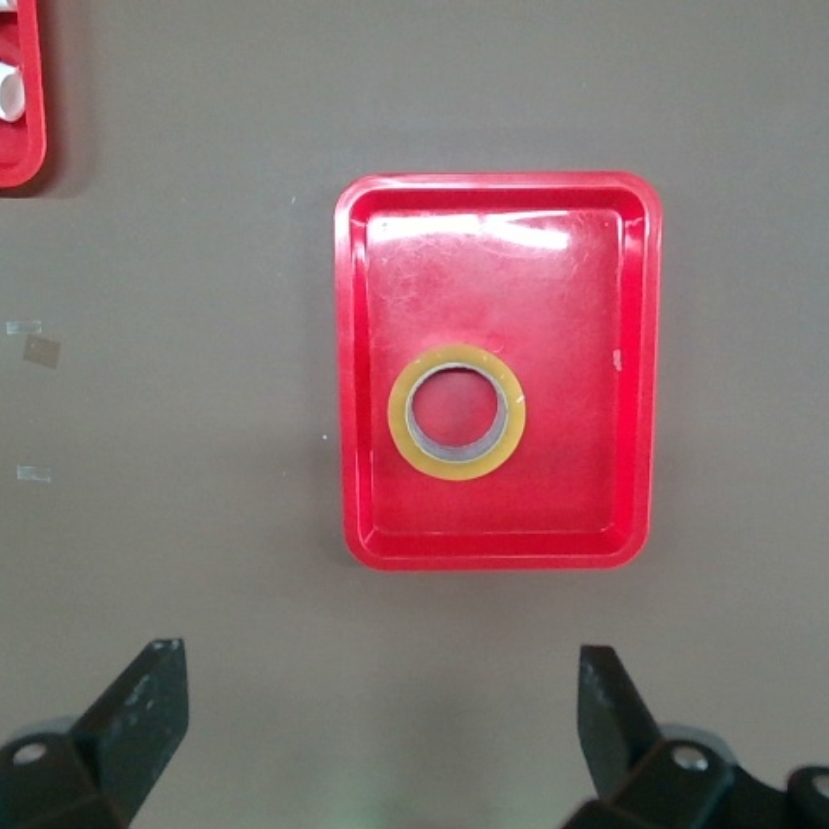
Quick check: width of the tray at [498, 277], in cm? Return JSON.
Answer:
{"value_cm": 26.7}
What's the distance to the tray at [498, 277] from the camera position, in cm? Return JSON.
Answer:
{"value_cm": 57.2}
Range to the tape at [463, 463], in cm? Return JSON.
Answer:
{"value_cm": 54.8}
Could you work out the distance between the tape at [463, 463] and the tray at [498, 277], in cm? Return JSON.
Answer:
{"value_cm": 16.2}
